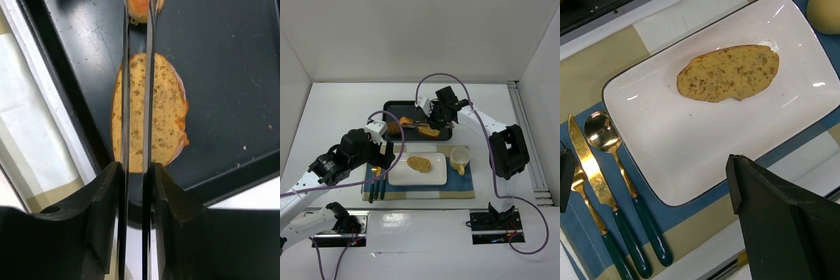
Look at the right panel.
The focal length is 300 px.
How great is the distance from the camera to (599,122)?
1.016ft

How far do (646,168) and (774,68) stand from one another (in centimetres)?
17.2

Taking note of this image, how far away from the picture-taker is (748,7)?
0.344m

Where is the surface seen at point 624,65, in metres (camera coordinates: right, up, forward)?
(-0.084, 0.084, 0.325)

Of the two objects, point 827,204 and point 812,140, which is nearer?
point 827,204

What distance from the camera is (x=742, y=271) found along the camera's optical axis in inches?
13.93

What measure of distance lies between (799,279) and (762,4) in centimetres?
33.0

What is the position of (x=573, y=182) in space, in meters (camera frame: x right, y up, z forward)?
(-0.136, -0.046, 0.309)

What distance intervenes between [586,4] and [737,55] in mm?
180

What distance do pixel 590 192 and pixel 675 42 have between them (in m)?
0.193

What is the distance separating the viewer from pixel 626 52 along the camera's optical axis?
326mm

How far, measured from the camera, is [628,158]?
0.326 m

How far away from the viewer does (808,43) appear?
36.1cm

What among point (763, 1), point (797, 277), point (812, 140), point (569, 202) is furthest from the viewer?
point (812, 140)

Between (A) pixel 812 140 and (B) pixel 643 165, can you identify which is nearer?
(B) pixel 643 165

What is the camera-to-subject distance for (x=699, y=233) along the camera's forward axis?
346mm

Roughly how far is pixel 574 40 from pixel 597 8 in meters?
0.045

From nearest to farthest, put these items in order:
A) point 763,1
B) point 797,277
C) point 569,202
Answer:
point 797,277 → point 569,202 → point 763,1

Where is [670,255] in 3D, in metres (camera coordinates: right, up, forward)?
(-0.034, -0.127, 0.335)

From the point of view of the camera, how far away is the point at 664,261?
0.332 metres

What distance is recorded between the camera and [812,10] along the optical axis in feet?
1.225

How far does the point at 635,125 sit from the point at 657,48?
9.2cm

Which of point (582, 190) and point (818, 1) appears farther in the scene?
point (818, 1)
